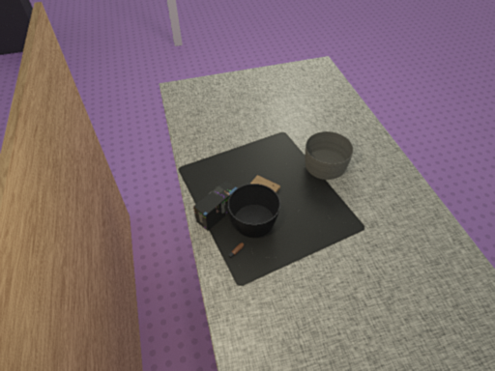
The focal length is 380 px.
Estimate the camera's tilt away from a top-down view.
41 degrees

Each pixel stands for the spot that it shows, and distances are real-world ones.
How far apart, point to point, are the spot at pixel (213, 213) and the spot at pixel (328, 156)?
42 cm

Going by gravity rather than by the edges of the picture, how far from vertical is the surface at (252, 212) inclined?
90 degrees

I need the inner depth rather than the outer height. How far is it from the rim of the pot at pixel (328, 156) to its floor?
7 cm

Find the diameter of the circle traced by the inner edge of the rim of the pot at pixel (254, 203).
13 cm

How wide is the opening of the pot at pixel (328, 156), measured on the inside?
13 cm

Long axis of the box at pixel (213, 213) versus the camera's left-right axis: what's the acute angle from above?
48 degrees

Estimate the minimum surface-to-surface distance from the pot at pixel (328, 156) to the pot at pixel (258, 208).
17 cm

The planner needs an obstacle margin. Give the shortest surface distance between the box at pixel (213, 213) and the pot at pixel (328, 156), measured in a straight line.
23 cm

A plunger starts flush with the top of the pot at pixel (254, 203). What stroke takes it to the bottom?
7 cm

